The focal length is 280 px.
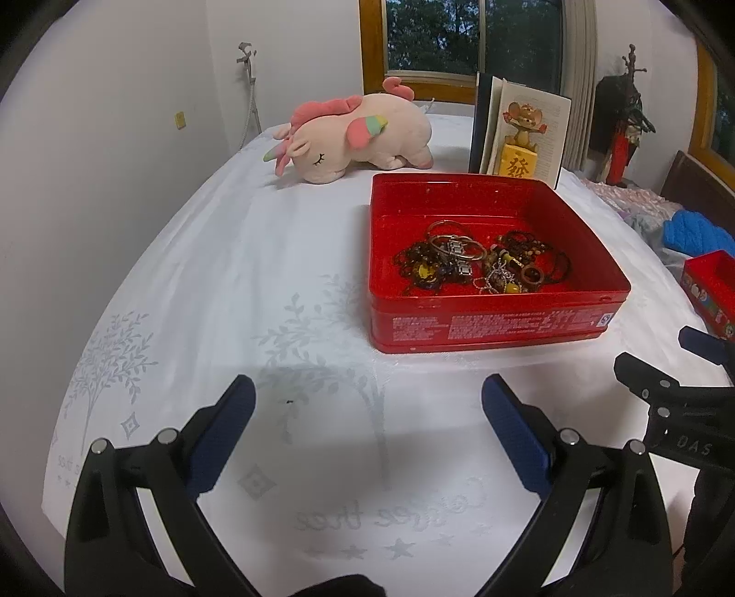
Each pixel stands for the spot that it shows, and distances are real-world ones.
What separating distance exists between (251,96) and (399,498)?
202.0 cm

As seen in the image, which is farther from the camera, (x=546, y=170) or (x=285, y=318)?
(x=546, y=170)

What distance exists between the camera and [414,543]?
132mm

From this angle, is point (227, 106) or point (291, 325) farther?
point (227, 106)

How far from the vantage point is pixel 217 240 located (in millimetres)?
391

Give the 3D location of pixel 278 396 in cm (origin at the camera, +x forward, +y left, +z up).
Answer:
(21.6, 7.5, -7.7)

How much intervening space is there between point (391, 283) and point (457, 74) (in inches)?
80.00

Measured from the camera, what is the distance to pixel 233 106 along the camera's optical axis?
1.383 metres

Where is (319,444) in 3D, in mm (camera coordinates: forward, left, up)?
(187, 36, -104)

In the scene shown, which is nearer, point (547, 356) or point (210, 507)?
point (210, 507)

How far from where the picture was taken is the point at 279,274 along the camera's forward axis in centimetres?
31.9

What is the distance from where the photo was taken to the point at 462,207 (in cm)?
37.1

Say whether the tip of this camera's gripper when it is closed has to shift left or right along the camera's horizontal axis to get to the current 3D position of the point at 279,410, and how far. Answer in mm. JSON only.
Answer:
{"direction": "left", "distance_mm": 71}

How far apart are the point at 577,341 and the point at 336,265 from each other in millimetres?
276

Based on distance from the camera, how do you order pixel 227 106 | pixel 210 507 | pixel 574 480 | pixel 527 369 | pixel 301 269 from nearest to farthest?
pixel 574 480, pixel 210 507, pixel 527 369, pixel 301 269, pixel 227 106

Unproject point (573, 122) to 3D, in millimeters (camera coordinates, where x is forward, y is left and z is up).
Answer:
(1334, -1500, 1316)

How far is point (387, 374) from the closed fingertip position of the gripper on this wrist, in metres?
0.098

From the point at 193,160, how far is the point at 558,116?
5.411 feet

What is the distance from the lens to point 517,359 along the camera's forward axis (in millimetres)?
220

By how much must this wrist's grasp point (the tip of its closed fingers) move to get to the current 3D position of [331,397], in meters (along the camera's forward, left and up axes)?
(0.082, 0.029, -0.040)

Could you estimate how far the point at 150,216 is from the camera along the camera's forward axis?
3.105ft

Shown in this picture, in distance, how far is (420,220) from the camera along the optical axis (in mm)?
379

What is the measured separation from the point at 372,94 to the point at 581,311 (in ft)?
1.638

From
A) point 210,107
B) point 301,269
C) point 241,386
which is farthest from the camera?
point 210,107

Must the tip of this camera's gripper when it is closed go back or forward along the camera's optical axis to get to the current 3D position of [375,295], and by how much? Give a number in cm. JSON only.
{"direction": "forward", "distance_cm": 6.2}

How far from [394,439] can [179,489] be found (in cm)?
16.4

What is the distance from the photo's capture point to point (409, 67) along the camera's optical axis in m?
1.411
